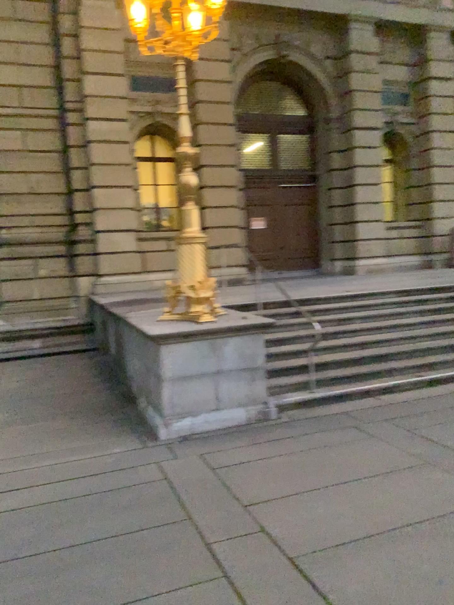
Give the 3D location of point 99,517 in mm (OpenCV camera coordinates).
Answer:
(-912, 1597, 3623)

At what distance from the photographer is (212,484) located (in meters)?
4.07

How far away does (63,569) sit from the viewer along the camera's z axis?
302 centimetres

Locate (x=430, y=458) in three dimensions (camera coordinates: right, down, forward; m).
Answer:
(1.73, 1.38, 4.27)

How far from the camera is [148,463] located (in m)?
4.57

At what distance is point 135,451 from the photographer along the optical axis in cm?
486

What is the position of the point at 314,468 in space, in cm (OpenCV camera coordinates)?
(75, 146, 427)

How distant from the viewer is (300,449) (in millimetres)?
4691

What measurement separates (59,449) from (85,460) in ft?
1.46

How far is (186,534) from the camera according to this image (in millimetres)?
3348

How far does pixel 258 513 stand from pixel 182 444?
1.56 meters

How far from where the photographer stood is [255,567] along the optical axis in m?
2.95

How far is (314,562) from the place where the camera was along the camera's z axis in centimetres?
295

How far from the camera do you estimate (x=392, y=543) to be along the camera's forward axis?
309 cm
